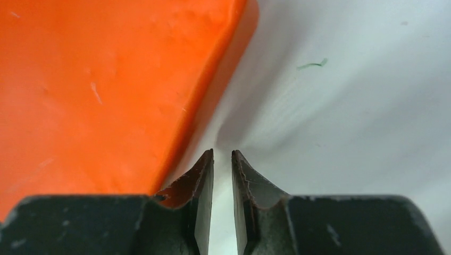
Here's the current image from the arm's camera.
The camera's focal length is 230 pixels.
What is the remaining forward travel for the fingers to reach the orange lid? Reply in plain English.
I'd say 1.3 centimeters.

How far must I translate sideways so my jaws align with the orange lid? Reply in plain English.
It comes to 5.0 centimeters left.

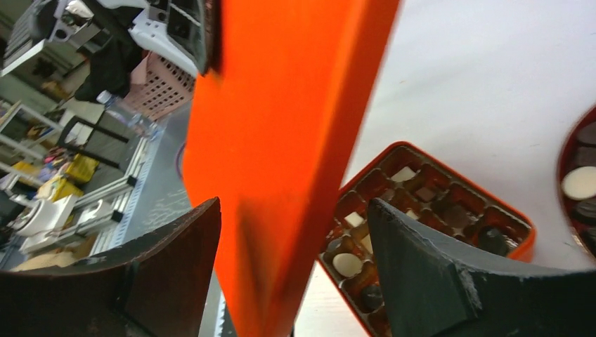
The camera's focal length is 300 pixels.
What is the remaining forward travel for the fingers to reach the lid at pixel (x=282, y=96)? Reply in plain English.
I'd say 1.2 centimeters.

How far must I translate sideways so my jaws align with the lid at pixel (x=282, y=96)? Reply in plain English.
It comes to 0.4 centimeters left.

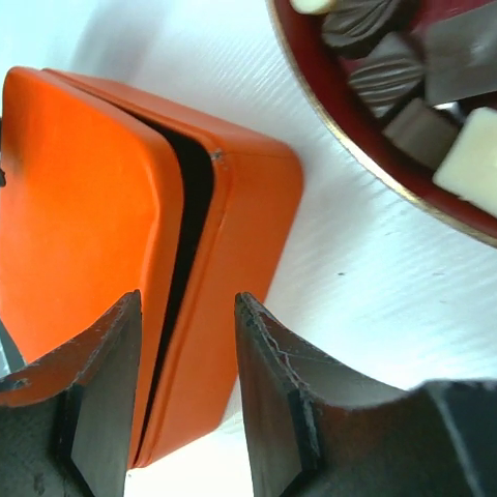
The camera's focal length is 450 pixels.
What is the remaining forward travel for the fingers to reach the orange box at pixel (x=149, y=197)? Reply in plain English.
I'd say 3.9 centimeters.

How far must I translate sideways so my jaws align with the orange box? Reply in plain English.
It comes to 1.4 centimeters left.

